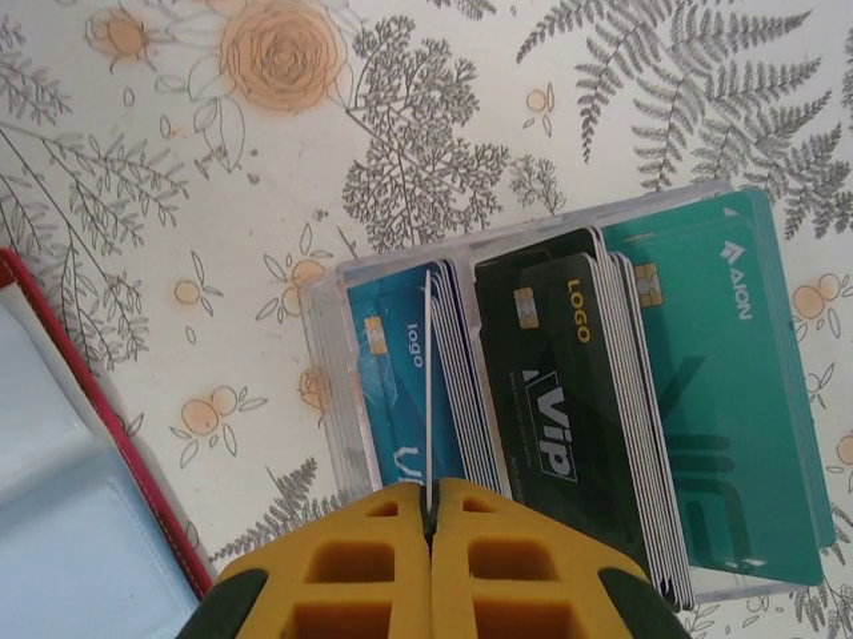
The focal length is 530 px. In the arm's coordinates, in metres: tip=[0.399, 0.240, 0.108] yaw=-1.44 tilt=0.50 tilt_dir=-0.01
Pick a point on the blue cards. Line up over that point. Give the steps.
Blue cards: pixel (387, 400)
Where the gripper would land: (416, 447)
Gap right in the image: about -0.007 m
Gap up in the image: about 0.013 m
Image right, in the arm's axes = (cos(yaw), sin(yaw)) = (cos(-1.44), sin(-1.44)) = (0.130, -0.991)
Image up, in the arm's axes = (-sin(yaw), cos(yaw)) = (0.991, 0.130)
Move = gap right * image right + gap up * image up = -0.007 * (0.130, -0.991) + 0.013 * (0.991, 0.130) = (0.012, 0.009) m
Target = tip + move = (0.399, 0.240) + (0.012, 0.009) = (0.411, 0.249) m
Distance to move = sqrt(0.012^2 + 0.009^2) = 0.015 m
Lined up before the move (within 0.02 m)? 0.015 < 0.02, so yes
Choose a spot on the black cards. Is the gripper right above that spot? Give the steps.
Black cards: pixel (547, 400)
Where the gripper would land: (416, 447)
Gap right in the image: about 0.035 m
Gap up in the image: about 0.014 m
Image right, in the arm's axes = (cos(yaw), sin(yaw)) = (cos(-1.44), sin(-1.44)) = (0.130, -0.991)
Image up, in the arm's axes = (-sin(yaw), cos(yaw)) = (0.991, 0.130)
Move = gap right * image right + gap up * image up = 0.035 * (0.130, -0.991) + 0.014 * (0.991, 0.130) = (0.018, -0.033) m
Target = tip + move = (0.399, 0.240) + (0.018, -0.033) = (0.417, 0.207) m
Distance to move = sqrt(0.018^2 + (-0.033)^2) = 0.038 m
Lined up (within 0.02 m)? 0.038 >= 0.02, so no
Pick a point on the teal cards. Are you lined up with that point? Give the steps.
Teal cards: pixel (720, 388)
Where the gripper would land: (416, 447)
Gap right in the image: about 0.073 m
Gap up in the image: about 0.018 m
Image right, in the arm's axes = (cos(yaw), sin(yaw)) = (cos(-1.44), sin(-1.44)) = (0.130, -0.991)
Image up, in the arm's axes = (-sin(yaw), cos(yaw)) = (0.991, 0.130)
Move = gap right * image right + gap up * image up = 0.073 * (0.130, -0.991) + 0.018 * (0.991, 0.130) = (0.027, -0.070) m
Target = tip + move = (0.399, 0.240) + (0.027, -0.070) = (0.426, 0.170) m
Distance to move = sqrt(0.027^2 + (-0.070)^2) = 0.075 m
Lined up (within 0.02 m)? 0.075 >= 0.02, so no
